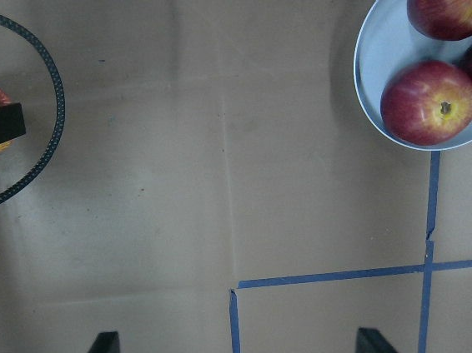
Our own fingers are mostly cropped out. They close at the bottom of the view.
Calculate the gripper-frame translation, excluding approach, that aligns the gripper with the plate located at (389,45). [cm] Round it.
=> 17 cm to the right, 19 cm up
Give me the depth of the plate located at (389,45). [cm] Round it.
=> 39 cm
